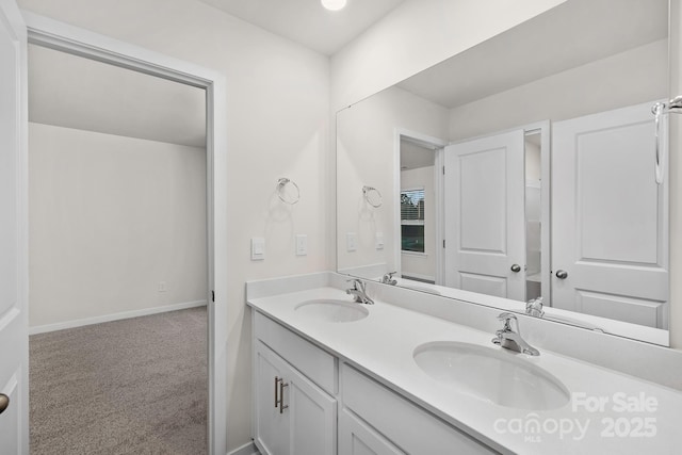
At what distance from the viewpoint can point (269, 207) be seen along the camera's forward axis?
178 cm

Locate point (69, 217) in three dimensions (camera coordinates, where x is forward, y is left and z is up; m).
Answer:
(3.55, 3.13, 0.11)

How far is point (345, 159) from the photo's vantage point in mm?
1959

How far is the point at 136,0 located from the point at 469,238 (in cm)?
182

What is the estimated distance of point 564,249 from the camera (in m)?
1.04

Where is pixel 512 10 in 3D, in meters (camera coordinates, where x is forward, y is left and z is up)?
(1.16, -0.64, 0.82)

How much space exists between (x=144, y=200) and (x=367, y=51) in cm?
359

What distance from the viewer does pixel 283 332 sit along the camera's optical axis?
54.1 inches

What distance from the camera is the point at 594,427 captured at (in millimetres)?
644

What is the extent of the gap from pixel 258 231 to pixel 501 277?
1.23 m

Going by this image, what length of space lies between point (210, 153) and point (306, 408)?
1275 mm

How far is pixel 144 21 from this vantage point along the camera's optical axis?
1391 millimetres

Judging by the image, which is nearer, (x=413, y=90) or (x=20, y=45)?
(x=20, y=45)

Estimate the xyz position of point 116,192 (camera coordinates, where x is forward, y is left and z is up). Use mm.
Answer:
(3828, 2791, 437)

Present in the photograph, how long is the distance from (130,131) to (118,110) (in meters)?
0.67

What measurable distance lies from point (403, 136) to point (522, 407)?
4.14 ft

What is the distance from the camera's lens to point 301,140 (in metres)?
1.91

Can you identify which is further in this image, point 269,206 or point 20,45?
point 269,206

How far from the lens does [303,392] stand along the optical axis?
4.00ft

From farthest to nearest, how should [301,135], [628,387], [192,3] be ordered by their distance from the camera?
[301,135] > [192,3] > [628,387]

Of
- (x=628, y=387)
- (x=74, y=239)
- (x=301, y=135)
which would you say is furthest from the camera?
(x=74, y=239)

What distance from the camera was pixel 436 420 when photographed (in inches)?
28.6

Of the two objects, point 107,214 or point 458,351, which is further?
point 107,214
